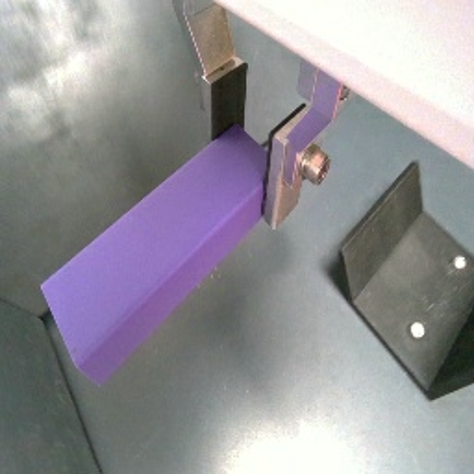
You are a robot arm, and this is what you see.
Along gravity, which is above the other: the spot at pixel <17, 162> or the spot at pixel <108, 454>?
spot at pixel <17, 162>

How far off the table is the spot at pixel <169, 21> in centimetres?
8.9

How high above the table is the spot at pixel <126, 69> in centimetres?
7.9

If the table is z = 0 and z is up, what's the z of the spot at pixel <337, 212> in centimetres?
0.0

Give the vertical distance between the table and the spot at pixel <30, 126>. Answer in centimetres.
7.6

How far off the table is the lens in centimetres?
22.5

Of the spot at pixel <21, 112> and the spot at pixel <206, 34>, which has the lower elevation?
spot at pixel <21, 112>

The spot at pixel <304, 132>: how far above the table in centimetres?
14.0

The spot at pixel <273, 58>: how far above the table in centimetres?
4.8

